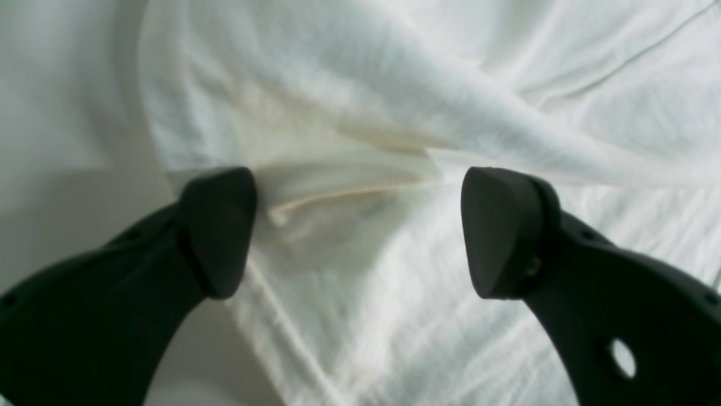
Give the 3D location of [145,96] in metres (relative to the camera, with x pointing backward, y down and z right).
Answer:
(-0.107, -0.039, -0.078)

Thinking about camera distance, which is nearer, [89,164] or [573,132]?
[89,164]

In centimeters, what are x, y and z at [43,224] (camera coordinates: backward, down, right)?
(-10.3, 0.6, -11.1)

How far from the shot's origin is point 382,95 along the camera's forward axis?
126 mm

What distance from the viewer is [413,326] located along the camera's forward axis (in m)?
0.14

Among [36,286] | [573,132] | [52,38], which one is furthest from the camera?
[573,132]

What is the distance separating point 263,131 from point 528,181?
3.68 inches

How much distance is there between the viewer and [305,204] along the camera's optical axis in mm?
124

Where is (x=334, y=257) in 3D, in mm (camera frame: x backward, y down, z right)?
(-128, 21, -14)

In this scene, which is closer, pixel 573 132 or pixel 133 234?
pixel 133 234

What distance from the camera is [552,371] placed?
16.7 cm

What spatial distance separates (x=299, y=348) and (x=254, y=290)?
3.1cm

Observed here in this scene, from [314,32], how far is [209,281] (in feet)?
0.32

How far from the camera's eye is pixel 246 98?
0.376 feet

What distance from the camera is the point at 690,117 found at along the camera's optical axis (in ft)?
0.55

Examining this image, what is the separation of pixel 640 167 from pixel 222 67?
21.2 cm

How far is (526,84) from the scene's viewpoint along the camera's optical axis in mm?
143

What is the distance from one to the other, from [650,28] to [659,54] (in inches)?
0.57

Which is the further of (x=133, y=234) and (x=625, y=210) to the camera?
(x=625, y=210)

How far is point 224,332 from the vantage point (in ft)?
0.39

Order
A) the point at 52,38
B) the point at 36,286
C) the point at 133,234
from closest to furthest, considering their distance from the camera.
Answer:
the point at 36,286
the point at 133,234
the point at 52,38

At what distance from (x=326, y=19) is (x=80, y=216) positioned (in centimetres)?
11.5

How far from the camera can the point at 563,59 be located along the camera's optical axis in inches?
5.76
